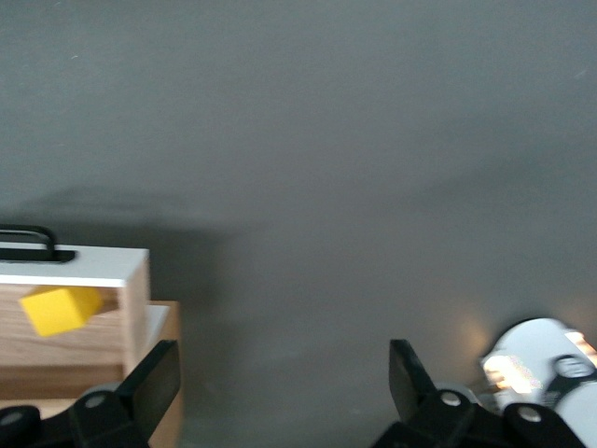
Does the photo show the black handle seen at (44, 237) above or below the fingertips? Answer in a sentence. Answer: In the photo, the black handle seen at (44, 237) is above the fingertips.
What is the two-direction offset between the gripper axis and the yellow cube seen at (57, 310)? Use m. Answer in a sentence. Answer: To center the yellow cube seen at (57, 310) on the tool axis, the gripper moves 0.251 m left and 0.058 m down.
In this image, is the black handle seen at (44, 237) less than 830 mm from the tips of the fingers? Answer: Yep.
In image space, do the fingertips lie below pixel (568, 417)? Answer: Nope.
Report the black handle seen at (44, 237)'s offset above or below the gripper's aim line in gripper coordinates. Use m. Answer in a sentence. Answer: The up/down move of the end effector in its own frame that lines it up with the black handle seen at (44, 237) is 0.023 m up.
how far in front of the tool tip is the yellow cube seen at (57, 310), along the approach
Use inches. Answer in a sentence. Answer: Measured along the approach axis, the fingertips are short of the yellow cube seen at (57, 310) by 8.7 in.
